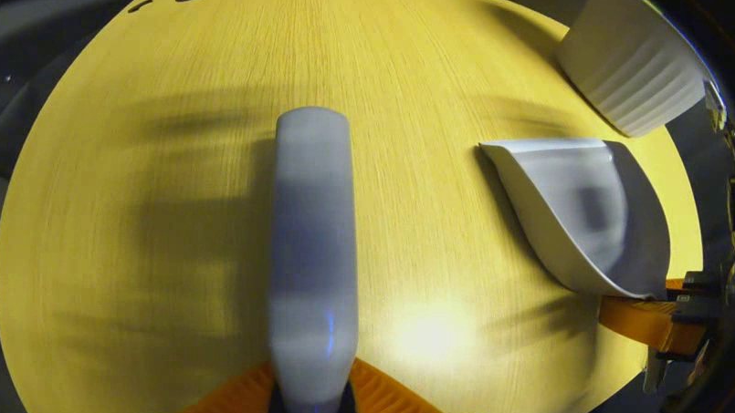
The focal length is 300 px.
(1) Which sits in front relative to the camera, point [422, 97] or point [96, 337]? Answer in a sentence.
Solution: Point [96, 337] is nearer the lens.
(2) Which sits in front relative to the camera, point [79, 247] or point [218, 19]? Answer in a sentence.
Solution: Point [79, 247] is nearer the lens.
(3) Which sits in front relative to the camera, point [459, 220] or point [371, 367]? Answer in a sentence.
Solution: Point [371, 367] is nearer the lens.
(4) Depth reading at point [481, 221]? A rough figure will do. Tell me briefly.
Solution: Around 19 centimeters.
